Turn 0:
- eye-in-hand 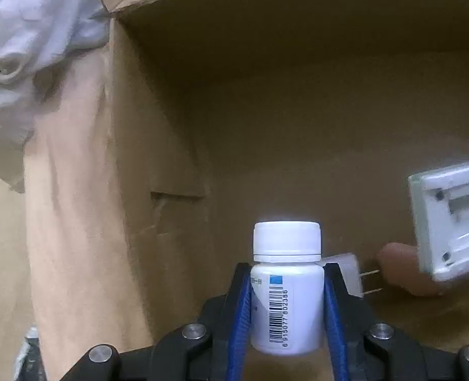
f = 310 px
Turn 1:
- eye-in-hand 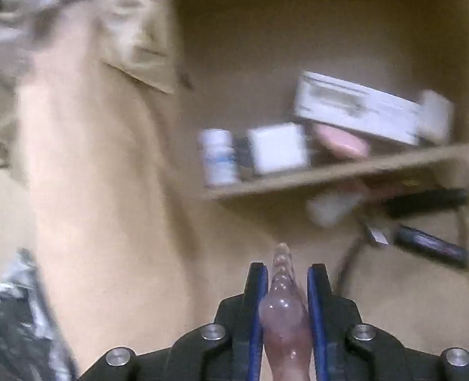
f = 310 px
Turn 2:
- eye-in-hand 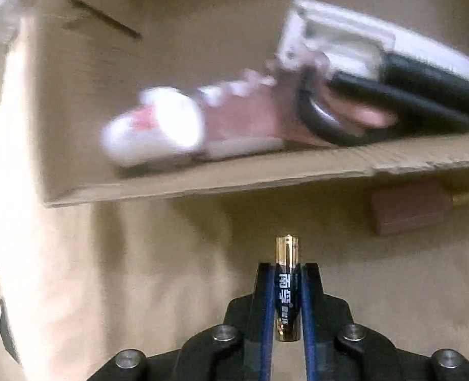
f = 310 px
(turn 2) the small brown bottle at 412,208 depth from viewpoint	14.3 centimeters
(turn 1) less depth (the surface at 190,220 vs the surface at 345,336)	the surface at 345,336
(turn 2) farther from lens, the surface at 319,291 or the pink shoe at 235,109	the pink shoe at 235,109
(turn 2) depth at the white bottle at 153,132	13.8 centimeters
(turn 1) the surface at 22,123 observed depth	33.0 centimeters
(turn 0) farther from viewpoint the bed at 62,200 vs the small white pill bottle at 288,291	the bed
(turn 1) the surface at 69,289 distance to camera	25.2 centimeters
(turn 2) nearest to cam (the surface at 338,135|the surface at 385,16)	the surface at 338,135
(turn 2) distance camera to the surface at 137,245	18.5 centimeters
